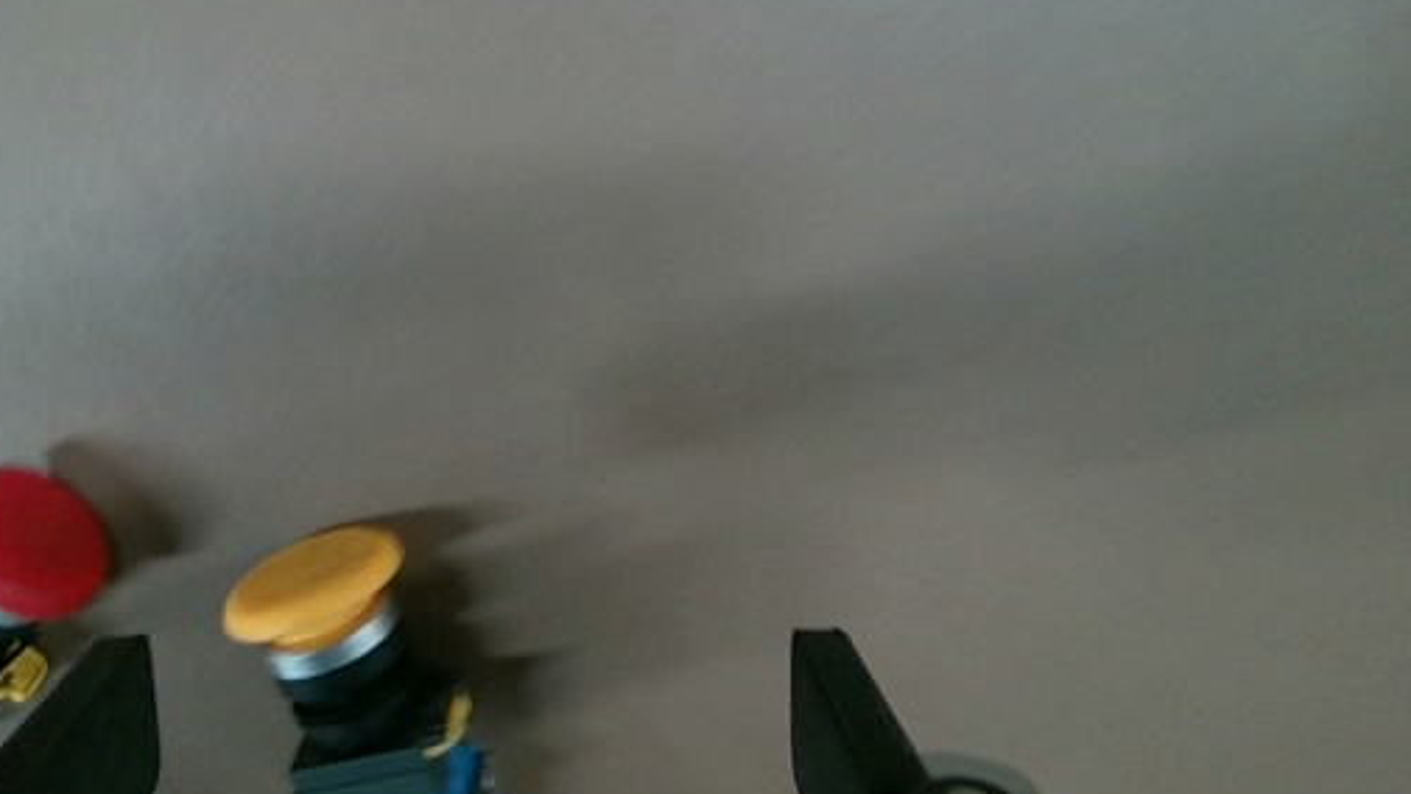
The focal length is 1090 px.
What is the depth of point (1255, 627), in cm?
22.5
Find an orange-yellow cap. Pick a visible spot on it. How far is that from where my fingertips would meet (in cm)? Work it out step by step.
Where the fingertips would meet: at (474, 652), depth ≈ 16.4 cm
Orange-yellow cap: at (319, 588), depth ≈ 22.4 cm
Ahead = object depth - fingertip depth = 22.4 - 16.4 = 6.0 cm
Right of the fingertips ≈ -3.6 cm
Down from the fingertips ≈ 0.9 cm
Straight-line distance = √(ahead² + right² + down²) = √(6.0² + (-3.6)² + 0.9²) = 7.1 cm
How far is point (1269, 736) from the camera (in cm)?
22.9
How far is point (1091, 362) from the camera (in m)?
0.22
